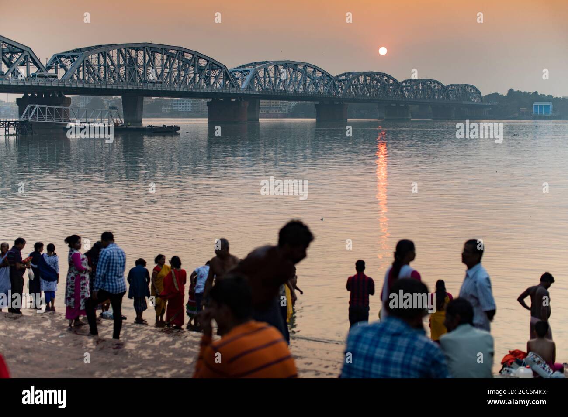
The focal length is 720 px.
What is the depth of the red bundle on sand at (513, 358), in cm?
960.2
